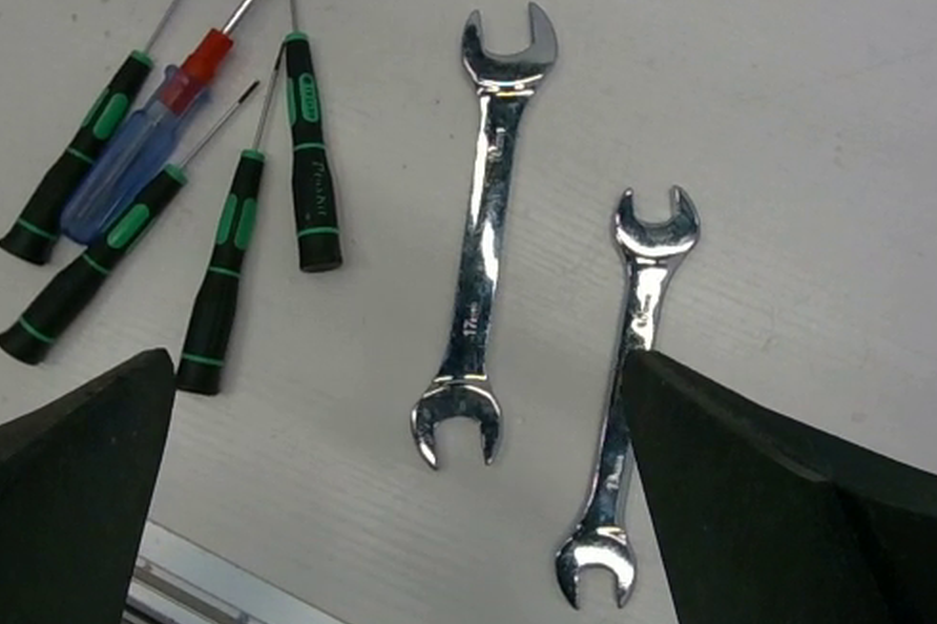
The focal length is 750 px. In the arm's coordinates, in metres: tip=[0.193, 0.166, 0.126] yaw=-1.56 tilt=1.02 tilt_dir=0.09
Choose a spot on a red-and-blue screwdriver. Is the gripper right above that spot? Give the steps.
Red-and-blue screwdriver: pixel (155, 145)
Going straight down, the gripper lands at: (443, 378)
Gap right in the image ≈ -0.114 m
Gap up in the image ≈ 0.094 m
Image right, in the arm's axes = (cos(yaw), sin(yaw)) = (cos(-1.56), sin(-1.56)) = (0.011, -1.000)
Image up, in the arm's axes = (-sin(yaw), cos(yaw)) = (1.000, 0.011)
Move = gap right × image right + gap up × image up = -0.114 × (0.011, -1.000) + 0.094 × (1.000, 0.011) = (0.093, 0.115) m
Target = tip + move = (0.193, 0.166) + (0.093, 0.115) = (0.286, 0.281) m
Distance to move = √(0.093² + 0.115²) = 0.148 m
Lined up (within 0.02 m)? 0.148 ≥ 0.02, so no
